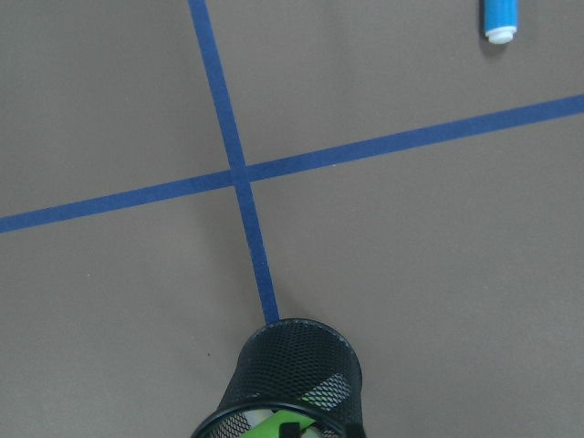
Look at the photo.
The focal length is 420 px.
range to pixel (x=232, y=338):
28.1 centimeters
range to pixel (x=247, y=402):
19.3 centimeters
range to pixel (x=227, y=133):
25.6 centimeters
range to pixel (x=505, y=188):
24.4 centimeters
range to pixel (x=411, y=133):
24.4 centimeters
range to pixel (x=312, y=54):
24.2 centimeters
